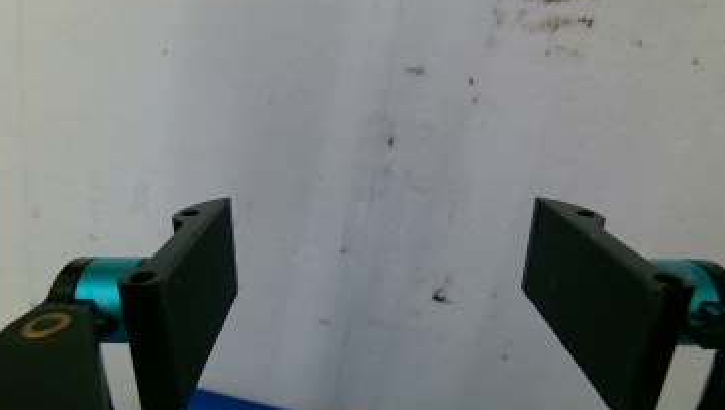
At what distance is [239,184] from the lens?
8.26 inches

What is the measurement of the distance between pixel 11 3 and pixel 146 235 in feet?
0.421

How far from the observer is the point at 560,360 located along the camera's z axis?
0.683ft

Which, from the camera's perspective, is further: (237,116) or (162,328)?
(237,116)

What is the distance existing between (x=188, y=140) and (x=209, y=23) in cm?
5.4

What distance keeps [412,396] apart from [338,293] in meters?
0.066

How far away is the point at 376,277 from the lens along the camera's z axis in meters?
0.211

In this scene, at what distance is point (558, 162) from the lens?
0.191 m

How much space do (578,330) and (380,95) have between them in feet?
0.433

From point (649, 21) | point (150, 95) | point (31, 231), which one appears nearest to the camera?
point (649, 21)

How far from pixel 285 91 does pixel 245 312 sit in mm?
112

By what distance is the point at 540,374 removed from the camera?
211 mm

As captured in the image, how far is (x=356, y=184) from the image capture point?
8.00 inches

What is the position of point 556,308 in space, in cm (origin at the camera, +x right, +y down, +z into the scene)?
(4.4, 2.3, 10.1)

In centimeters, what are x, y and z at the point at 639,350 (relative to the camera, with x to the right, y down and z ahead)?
(4.6, 2.4, 7.4)

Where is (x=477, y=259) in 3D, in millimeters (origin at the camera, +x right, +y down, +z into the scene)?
(53, 25, 203)

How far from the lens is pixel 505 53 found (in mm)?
186

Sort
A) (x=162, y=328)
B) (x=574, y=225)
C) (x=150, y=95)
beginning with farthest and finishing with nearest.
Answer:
(x=150, y=95) → (x=574, y=225) → (x=162, y=328)

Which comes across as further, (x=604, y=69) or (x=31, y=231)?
(x=31, y=231)

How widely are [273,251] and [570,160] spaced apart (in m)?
0.141

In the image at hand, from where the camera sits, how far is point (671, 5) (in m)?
0.176

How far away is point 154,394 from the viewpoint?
0.074 meters
